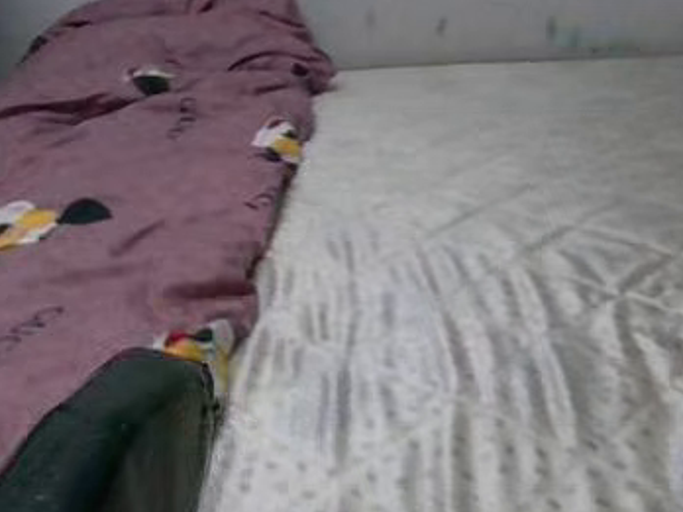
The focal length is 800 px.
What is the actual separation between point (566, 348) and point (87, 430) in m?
0.499

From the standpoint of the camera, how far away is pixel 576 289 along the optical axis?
612 millimetres

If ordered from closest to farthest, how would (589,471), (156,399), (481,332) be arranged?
(156,399) < (589,471) < (481,332)

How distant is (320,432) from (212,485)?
2.83 inches

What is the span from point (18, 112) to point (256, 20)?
380 millimetres

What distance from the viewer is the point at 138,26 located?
1.234 m

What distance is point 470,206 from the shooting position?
2.555ft

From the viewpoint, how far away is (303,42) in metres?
1.265

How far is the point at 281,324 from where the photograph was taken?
0.604 meters

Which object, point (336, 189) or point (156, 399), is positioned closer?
point (156, 399)

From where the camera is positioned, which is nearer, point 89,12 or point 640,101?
point 640,101

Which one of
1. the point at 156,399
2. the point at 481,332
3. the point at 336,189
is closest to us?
the point at 156,399

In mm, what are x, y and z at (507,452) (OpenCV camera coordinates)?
(95, 113, 444)

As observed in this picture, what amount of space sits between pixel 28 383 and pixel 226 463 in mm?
147

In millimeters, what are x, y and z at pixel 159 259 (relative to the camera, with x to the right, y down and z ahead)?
(-148, 5, 670)

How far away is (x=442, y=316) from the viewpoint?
594 mm

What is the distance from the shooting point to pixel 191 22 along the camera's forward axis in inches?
48.95

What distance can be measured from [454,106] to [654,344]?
64.1 centimetres

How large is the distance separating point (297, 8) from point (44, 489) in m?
1.316

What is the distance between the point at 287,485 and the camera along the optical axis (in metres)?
0.437

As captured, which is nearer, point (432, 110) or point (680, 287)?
point (680, 287)

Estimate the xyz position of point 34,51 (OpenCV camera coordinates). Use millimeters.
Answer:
(-469, -310, 1296)

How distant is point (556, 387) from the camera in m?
0.495
